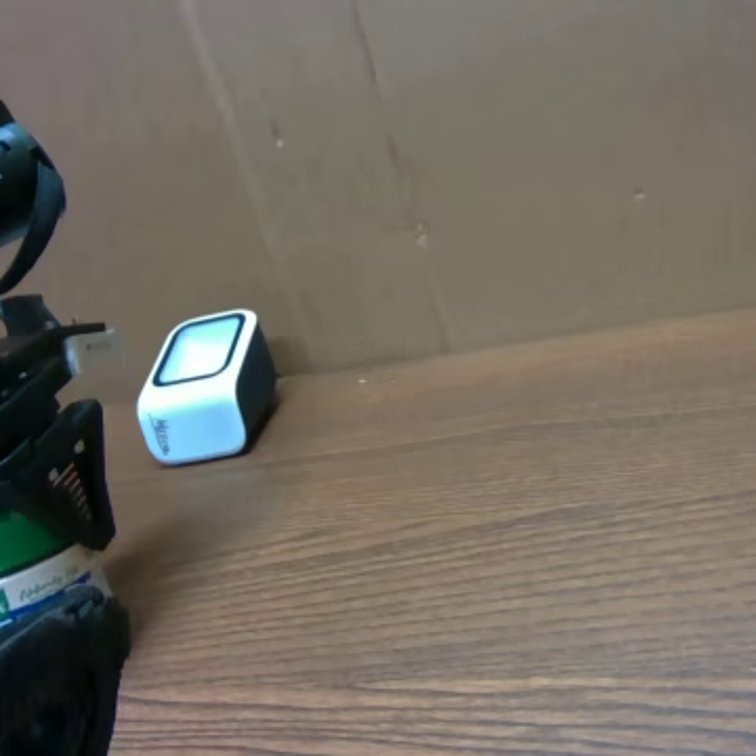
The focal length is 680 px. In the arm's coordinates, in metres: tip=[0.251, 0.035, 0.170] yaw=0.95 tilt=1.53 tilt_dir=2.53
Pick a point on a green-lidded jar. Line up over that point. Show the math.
Green-lidded jar: at (7, 565)
Where the gripper would land: below the picture
Offset right in the picture ≈ -0.260 m
Offset up in the picture ≈ 0.182 m
Picture right, in the arm's axes = (cos(yaw), sin(yaw)) = (cos(0.95), sin(0.95)) = (0.582, 0.813)
Picture up, in the arm's axes = (-sin(yaw), cos(yaw)) = (-0.813, 0.582)
Move = offset right × picture right + offset up × picture up = -0.260 × (0.582, 0.813) + 0.182 × (-0.813, 0.582) = (-0.299, -0.105) m
Goal = tip + move = (0.251, 0.035) + (-0.299, -0.105) = (-0.048, -0.070) m
Distance to move = √((-0.299)² + (-0.105)²) = 0.317 m
Lined up before moving (within 0.02 m)? 0.317 ≥ 0.02, so no
